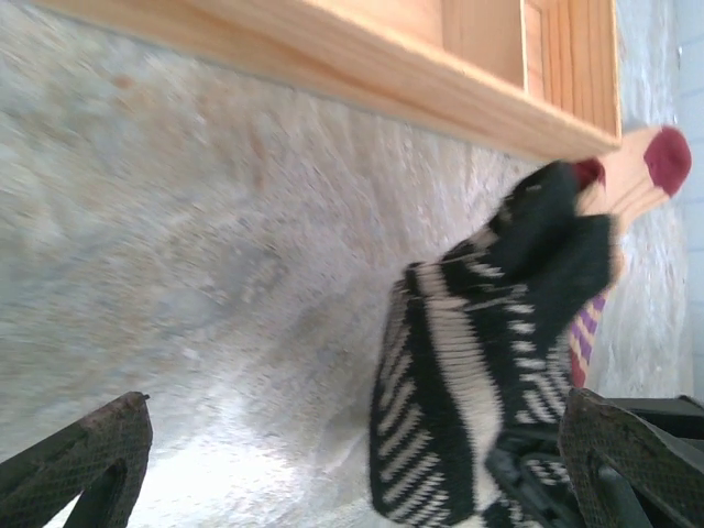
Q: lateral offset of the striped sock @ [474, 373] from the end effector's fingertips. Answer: 3.1 cm to the right
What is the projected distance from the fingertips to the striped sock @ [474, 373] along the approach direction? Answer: approximately 1.8 cm
